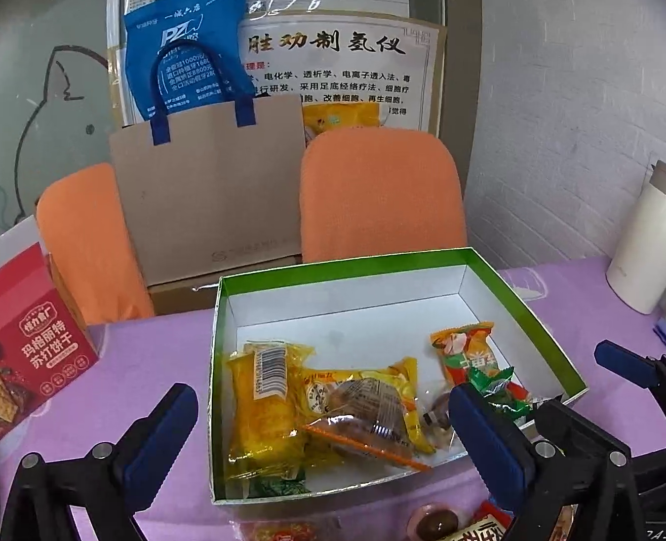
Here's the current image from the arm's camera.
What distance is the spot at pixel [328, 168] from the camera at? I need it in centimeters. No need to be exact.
Approximately 55cm
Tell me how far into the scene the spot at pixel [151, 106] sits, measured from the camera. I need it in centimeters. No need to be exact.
Approximately 53cm
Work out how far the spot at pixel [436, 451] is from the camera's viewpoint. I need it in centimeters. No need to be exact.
Approximately 19cm
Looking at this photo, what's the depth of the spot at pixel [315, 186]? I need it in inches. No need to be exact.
Approximately 22in
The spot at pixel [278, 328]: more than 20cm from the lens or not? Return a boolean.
True
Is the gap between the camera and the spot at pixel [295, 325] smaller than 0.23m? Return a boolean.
False
